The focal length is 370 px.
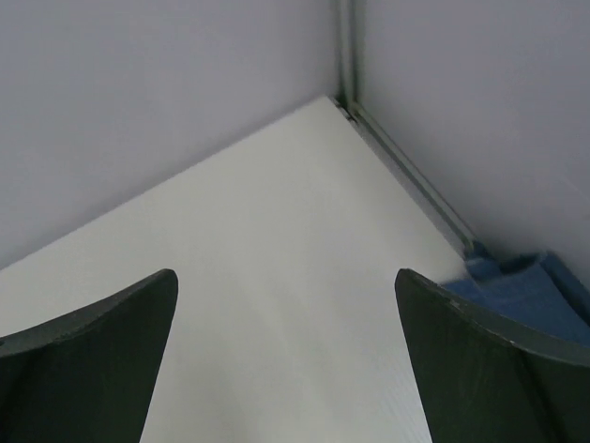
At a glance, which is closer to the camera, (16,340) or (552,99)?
(16,340)

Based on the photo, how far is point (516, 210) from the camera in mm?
352

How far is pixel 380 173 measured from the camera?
0.46 m

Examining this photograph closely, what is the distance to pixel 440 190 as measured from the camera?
0.45 m

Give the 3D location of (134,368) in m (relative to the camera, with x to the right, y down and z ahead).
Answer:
(-0.047, 0.043, 0.107)

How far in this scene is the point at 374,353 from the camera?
37.5 cm

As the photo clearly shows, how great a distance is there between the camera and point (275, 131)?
1.663ft

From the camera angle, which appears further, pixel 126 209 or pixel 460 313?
pixel 126 209

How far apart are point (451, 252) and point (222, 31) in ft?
1.14

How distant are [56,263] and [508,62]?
1.766 feet

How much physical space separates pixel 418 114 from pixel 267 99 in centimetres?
20.5

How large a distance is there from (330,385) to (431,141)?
0.29 m

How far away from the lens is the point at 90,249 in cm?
47.2

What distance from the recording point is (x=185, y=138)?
49.3cm

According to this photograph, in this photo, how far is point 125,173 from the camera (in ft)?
1.61

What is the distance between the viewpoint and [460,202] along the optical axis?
427 mm

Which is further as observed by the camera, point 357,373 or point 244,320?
point 244,320

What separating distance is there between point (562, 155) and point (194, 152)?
416mm

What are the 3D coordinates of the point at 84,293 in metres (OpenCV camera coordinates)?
(-0.259, 0.088, 0.448)

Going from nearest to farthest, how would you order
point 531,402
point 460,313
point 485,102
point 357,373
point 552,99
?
point 531,402 < point 460,313 < point 552,99 < point 485,102 < point 357,373

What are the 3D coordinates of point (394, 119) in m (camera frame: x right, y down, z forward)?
(0.129, -0.132, 0.475)

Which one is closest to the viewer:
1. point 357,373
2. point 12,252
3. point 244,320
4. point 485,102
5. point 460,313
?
point 460,313

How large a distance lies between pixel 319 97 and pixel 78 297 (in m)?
0.41
